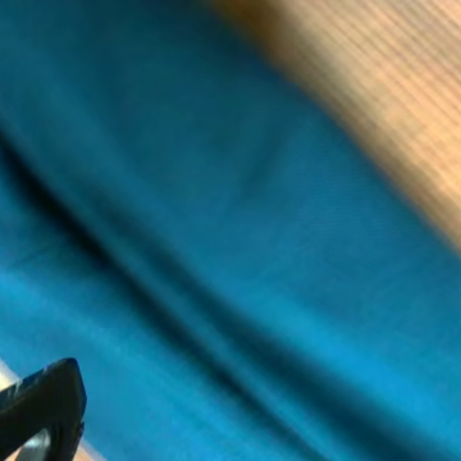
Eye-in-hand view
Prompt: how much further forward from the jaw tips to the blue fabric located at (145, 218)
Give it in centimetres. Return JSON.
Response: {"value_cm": 5.6}

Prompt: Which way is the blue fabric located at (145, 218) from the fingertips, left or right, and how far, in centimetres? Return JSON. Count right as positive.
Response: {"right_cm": -4.9}

